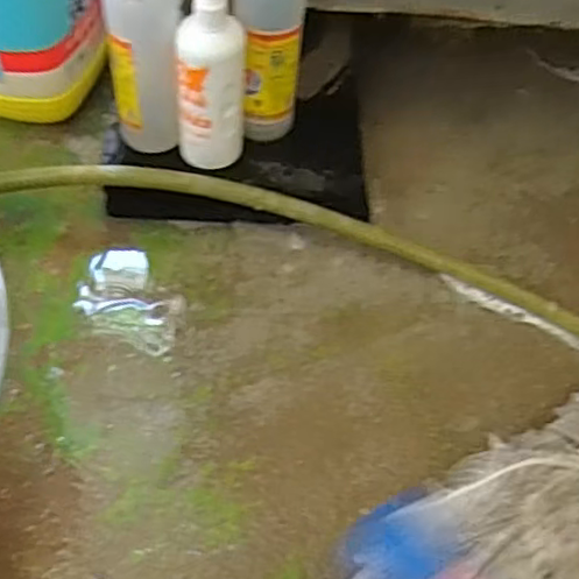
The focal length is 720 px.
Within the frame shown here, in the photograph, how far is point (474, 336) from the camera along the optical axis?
652 mm

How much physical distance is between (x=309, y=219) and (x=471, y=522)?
306 mm

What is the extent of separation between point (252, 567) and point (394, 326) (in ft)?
0.808

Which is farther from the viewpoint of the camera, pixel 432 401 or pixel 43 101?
pixel 43 101

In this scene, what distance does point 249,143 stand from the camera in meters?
0.711

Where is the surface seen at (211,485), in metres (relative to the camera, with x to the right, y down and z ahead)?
(-0.062, 0.155, 0.559)

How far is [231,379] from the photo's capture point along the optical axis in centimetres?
61.5

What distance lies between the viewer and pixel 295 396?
61.0 centimetres

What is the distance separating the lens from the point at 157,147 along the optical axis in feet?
2.232

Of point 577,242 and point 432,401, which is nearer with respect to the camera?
point 432,401

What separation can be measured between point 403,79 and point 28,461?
57.2 centimetres

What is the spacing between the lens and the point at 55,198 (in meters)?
0.697

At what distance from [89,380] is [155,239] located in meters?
0.157

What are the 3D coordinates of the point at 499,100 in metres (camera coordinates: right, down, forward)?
(0.231, -0.207, 0.822)

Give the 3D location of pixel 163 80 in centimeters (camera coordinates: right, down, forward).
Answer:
(-11.0, -18.0, 63.0)

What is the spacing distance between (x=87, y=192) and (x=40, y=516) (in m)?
0.319

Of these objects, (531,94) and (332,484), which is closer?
(332,484)

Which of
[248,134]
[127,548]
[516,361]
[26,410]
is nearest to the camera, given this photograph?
[127,548]

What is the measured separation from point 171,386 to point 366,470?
177mm

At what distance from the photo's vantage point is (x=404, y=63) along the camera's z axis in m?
0.850

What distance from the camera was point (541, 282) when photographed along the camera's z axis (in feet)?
2.266

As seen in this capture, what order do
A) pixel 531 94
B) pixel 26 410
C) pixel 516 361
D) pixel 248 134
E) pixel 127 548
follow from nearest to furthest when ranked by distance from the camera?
pixel 127 548, pixel 26 410, pixel 516 361, pixel 248 134, pixel 531 94

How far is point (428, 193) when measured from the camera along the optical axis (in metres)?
0.736
